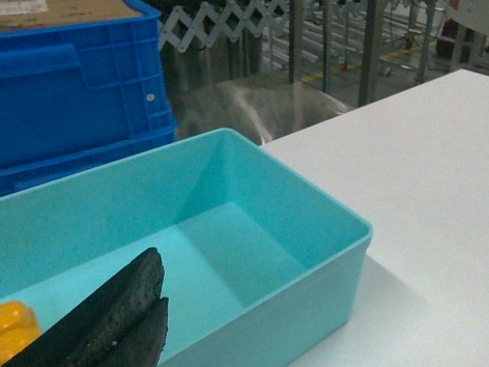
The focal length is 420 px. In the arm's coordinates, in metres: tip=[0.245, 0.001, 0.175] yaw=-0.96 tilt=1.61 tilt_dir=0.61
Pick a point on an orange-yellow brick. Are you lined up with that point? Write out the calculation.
Orange-yellow brick: at (8, 329)
Going straight down, the gripper lands: below the picture
Gap right in the picture ≈ -0.227 m
Gap up in the picture ≈ 0.141 m
Picture right, in the arm's axes = (cos(yaw), sin(yaw)) = (cos(-0.96), sin(-0.96)) = (0.574, -0.819)
Picture up, in the arm's axes = (-sin(yaw), cos(yaw)) = (0.819, 0.574)
Move = gap right * picture right + gap up * picture up = -0.227 * (0.574, -0.819) + 0.141 * (0.819, 0.574) = (-0.015, 0.267) m
New position = tip + move = (0.245, 0.001) + (-0.015, 0.267) = (0.230, 0.268) m
Distance to move = sqrt((-0.015)^2 + 0.267^2) = 0.267 m
Lined up (within 0.02 m)? 0.267 >= 0.02, so no
